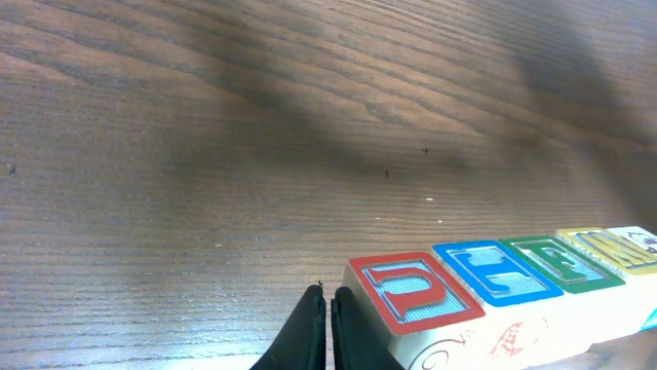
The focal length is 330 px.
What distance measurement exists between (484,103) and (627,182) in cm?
19.8

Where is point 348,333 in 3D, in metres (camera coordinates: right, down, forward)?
(0.003, 0.029, 0.066)

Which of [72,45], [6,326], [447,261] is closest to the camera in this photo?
[447,261]

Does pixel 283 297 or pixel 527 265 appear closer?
pixel 527 265

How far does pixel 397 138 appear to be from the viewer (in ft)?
0.772

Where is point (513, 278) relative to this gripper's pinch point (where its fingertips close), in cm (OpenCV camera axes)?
(6.3, -0.2, 1.7)

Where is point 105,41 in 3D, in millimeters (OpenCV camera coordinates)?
(-119, -76, 174)

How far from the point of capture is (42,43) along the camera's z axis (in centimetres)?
16.3

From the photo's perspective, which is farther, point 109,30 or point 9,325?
point 109,30

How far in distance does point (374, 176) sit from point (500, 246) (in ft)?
0.355

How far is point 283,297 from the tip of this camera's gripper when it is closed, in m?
0.105

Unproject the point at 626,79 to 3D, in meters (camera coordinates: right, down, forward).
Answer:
(0.319, -0.115, 0.357)

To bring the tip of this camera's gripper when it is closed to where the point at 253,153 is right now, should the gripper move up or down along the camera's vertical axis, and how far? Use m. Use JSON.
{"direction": "up", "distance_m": 0.053}

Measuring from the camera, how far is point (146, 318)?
0.543 feet

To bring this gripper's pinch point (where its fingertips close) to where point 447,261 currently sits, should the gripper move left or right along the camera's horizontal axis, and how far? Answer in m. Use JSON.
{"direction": "right", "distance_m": 0.040}

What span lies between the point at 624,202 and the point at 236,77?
0.380 metres

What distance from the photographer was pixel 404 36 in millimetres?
249

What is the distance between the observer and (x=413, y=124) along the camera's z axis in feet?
0.793

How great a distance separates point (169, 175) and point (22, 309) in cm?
8.6

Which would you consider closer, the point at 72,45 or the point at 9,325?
the point at 9,325

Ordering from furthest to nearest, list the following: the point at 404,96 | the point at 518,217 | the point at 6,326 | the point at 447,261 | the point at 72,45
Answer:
the point at 518,217, the point at 404,96, the point at 72,45, the point at 6,326, the point at 447,261

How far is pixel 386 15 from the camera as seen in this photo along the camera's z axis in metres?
0.245

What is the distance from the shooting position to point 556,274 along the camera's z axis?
11.8 cm

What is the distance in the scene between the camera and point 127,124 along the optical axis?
0.173 metres

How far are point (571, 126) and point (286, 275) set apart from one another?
0.298m

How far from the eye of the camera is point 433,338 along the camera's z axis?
0.089 metres

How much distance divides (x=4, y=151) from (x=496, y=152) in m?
0.308
